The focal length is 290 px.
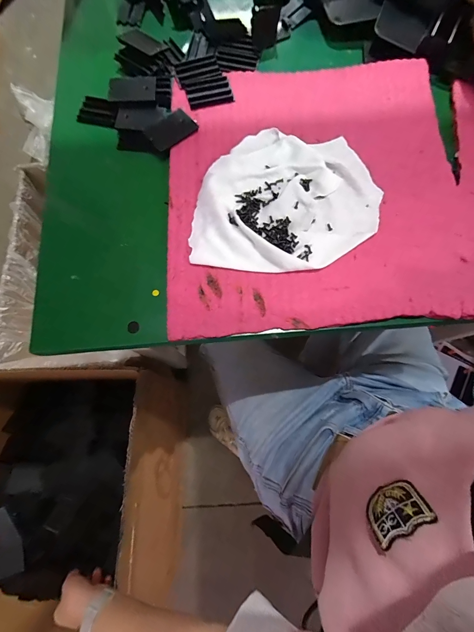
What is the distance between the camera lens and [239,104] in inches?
13.63

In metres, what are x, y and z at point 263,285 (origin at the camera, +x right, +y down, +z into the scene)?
(0.027, -0.030, 0.290)

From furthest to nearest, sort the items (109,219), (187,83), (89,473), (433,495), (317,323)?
1. (89,473)
2. (187,83)
3. (109,219)
4. (317,323)
5. (433,495)

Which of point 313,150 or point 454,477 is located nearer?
point 454,477

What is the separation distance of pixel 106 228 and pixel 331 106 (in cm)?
29.6

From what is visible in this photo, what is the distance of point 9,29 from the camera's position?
1399 millimetres

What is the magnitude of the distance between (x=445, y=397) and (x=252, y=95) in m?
0.466

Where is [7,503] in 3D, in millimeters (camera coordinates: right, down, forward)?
(-608, 496, 765)

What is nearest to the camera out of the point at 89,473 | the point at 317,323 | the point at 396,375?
the point at 317,323

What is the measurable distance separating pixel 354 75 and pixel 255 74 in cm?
12.2

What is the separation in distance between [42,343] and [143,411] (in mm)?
312

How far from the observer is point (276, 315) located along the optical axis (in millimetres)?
285

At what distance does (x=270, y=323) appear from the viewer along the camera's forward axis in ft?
0.929

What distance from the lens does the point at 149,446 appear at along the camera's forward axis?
0.593m

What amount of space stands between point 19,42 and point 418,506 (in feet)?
7.204

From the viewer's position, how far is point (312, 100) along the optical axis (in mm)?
341

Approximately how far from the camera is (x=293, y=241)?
0.296 metres

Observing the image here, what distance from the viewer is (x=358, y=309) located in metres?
0.285

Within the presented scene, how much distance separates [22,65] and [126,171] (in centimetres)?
166.7

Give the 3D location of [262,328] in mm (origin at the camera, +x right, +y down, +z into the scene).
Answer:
(25, 12, 283)

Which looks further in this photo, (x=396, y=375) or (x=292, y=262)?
(x=396, y=375)

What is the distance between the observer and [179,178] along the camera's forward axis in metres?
0.318

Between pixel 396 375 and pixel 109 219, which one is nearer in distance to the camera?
pixel 109 219
